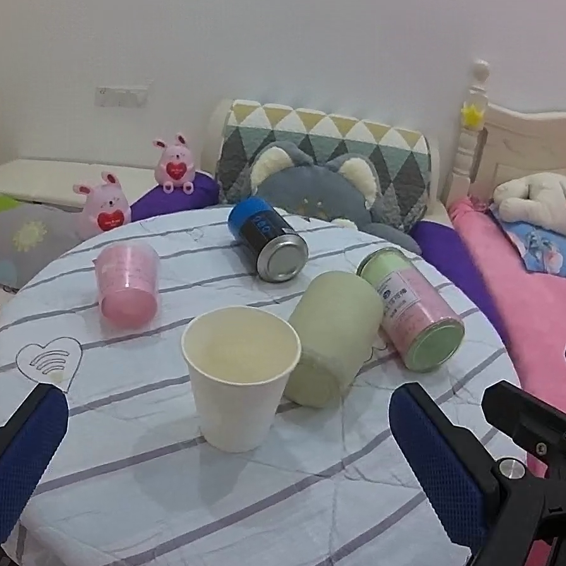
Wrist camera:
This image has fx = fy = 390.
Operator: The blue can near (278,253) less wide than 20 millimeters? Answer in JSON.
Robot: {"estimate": false}
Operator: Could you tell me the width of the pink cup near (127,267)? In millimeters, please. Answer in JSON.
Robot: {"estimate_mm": 56}
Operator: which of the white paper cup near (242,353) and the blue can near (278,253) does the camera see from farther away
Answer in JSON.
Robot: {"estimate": "blue can"}
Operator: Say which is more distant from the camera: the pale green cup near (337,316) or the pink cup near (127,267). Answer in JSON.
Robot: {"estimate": "pink cup"}
